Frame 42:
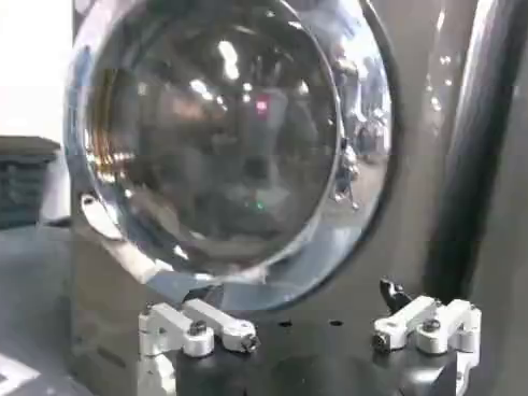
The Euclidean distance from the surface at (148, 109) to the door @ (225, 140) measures 0.157 m.
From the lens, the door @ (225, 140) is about 0.587 m away.
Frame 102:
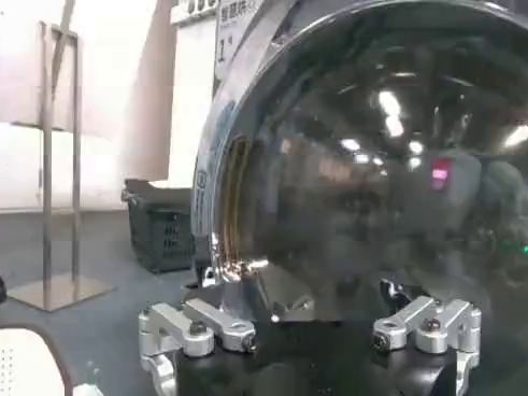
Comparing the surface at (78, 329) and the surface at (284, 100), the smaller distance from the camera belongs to the surface at (284, 100).
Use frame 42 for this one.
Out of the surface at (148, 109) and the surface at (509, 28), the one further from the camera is the surface at (148, 109).
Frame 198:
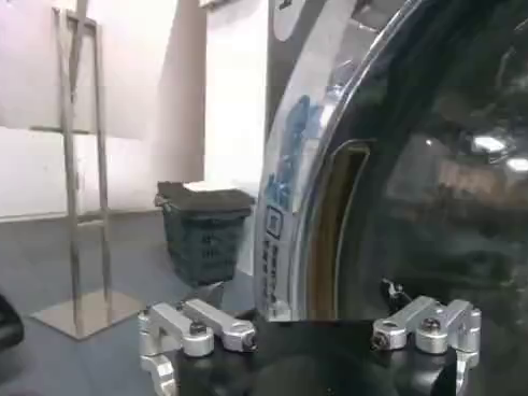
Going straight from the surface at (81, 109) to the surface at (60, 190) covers 1.656 m.
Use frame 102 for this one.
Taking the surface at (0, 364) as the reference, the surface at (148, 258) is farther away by 0.933 m.
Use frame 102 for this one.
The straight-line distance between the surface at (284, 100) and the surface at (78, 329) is 1.122 m.
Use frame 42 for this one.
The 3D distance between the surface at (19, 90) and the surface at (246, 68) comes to 1.865 m.
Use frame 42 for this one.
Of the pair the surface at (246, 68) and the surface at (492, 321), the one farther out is the surface at (246, 68).
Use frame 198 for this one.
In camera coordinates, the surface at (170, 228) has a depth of 1.571 m.
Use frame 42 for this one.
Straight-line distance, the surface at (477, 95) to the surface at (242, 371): 0.484 m.
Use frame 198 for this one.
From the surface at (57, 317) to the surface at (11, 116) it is 0.689 m.
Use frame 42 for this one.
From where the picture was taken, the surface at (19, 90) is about 1.912 m away.
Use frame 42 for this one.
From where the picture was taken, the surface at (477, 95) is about 0.455 m away.
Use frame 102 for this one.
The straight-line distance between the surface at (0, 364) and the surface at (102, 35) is 1.258 m.
